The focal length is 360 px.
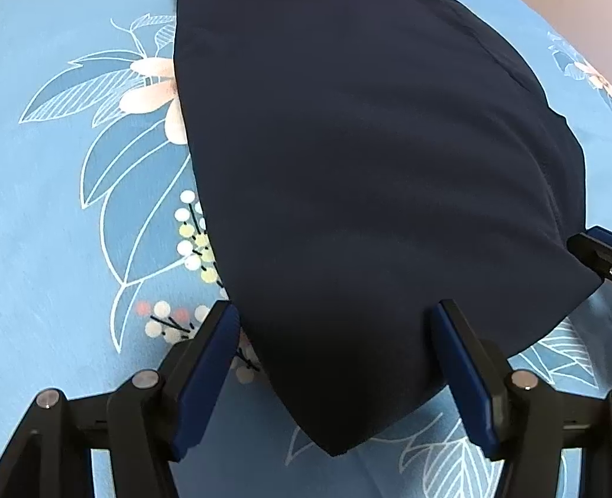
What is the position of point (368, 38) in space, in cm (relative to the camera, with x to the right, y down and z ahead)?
(3.2, -11.2, 17.2)

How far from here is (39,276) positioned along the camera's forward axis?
0.442ft

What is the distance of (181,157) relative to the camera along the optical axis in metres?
0.177

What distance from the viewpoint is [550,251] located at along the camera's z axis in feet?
0.451

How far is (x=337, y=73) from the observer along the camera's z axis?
161mm

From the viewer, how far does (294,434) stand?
5.00 inches

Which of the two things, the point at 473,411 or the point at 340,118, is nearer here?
the point at 473,411

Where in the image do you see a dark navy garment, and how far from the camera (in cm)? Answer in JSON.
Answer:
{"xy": [369, 160], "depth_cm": 14.4}

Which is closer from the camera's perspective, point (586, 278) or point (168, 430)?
point (168, 430)

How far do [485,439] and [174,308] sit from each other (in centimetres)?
12.0

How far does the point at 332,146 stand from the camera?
5.74 inches

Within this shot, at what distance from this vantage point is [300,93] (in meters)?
0.156

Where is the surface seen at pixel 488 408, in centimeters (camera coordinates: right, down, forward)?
(3.8, 3.5, 6.7)

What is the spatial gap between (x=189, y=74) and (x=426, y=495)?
229 mm

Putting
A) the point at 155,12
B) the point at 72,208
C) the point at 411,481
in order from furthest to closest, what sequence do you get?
the point at 155,12 > the point at 72,208 > the point at 411,481

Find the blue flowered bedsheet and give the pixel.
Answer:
[14,214]

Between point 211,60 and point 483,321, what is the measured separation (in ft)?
0.583

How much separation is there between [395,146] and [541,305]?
0.305 feet

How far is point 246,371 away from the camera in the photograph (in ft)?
0.445
